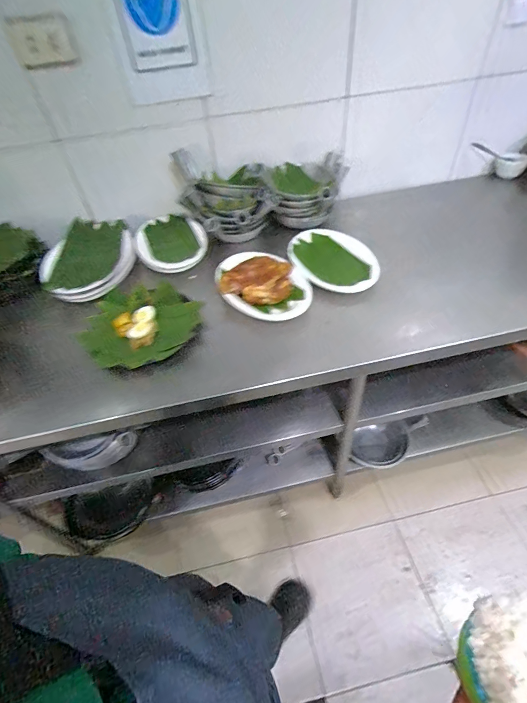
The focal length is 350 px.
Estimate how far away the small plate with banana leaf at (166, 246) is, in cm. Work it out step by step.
Edge pixels: (135, 243), (208, 243)
Physical size ≈ 22.3 cm
Size in pixels = 208 − 135 = 73 px
Distance = focal length × physical size / size in pixels = 350 × 22.3 / 73 = 106.9 cm
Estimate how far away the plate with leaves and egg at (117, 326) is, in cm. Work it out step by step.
Edge pixels: (80, 341), (202, 306)
Physical size ≈ 30.3 cm
Size in pixels = √((202 − 80)² + (341 − 306)²) = 127 px
Distance = focal length × physical size / size in pixels = 350 × 30.3 / 127 = 83.5 cm
